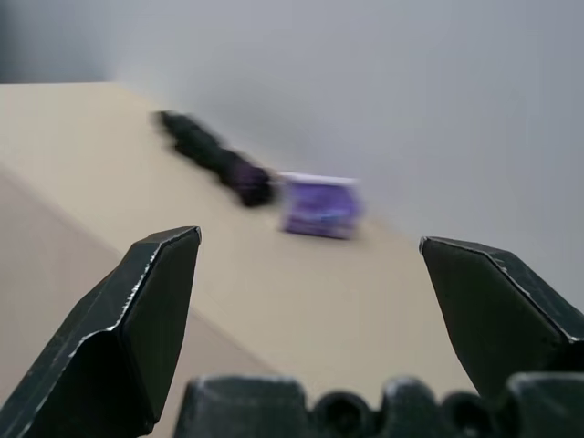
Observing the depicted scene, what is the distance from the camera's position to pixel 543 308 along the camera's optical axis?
61mm

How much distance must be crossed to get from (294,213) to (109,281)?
476 mm

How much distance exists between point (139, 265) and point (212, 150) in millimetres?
584

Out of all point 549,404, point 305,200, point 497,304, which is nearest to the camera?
point 549,404

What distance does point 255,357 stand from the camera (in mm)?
354

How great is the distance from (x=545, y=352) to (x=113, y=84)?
1012 mm

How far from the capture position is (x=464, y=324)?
83mm

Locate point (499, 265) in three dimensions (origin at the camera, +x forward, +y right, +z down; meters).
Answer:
(0.072, 0.042, 0.010)

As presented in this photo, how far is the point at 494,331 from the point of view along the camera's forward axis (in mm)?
72

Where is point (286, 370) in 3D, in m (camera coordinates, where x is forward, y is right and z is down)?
(0.352, -0.004, 0.150)

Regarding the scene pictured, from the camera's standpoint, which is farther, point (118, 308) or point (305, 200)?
point (305, 200)

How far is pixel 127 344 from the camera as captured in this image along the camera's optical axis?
0.190 ft

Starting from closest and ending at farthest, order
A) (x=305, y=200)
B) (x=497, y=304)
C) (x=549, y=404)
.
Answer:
(x=549, y=404) → (x=497, y=304) → (x=305, y=200)

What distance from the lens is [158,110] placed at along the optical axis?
82.6 centimetres

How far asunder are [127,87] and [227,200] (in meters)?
0.47

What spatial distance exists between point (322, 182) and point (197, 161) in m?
0.23

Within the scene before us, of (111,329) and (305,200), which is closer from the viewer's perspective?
(111,329)

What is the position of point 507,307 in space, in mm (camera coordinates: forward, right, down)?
(68, 41, 17)

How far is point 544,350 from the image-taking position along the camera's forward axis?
0.06m

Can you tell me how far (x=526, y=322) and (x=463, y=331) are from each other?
0.81 inches

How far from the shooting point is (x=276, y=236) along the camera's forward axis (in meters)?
0.55

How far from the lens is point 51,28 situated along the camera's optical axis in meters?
0.90

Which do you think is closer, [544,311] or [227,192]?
[544,311]
